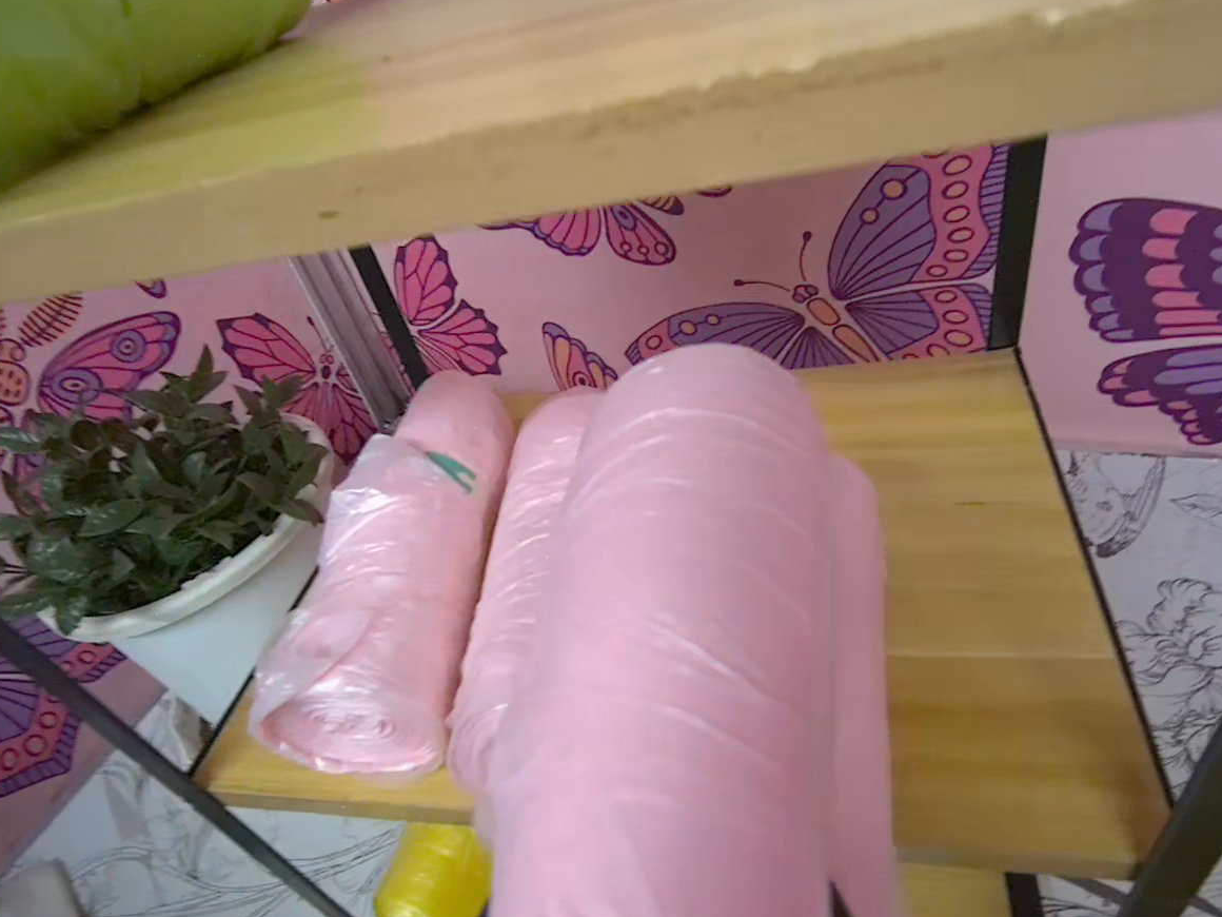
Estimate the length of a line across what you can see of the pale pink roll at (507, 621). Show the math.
Real span ≈ 13.2 cm
Endpoints: (466, 788), (563, 394)
Apparent span = √((563 - 466)² + (788 - 394)²) = 406 px
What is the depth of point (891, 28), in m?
0.074
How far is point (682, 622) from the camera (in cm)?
8.1
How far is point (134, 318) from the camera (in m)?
0.548
